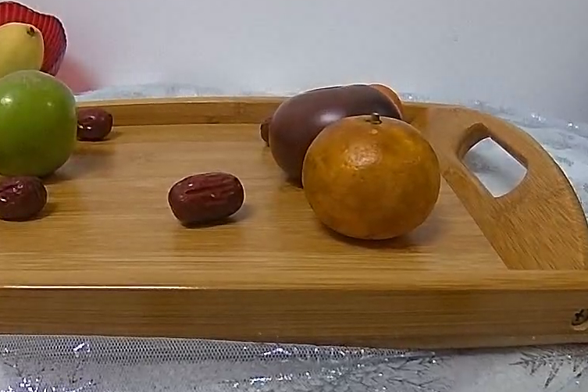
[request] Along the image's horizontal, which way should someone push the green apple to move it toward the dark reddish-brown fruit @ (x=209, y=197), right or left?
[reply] right
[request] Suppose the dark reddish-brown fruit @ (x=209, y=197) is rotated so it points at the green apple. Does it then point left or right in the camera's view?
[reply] left
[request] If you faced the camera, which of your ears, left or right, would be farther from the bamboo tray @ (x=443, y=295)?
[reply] right
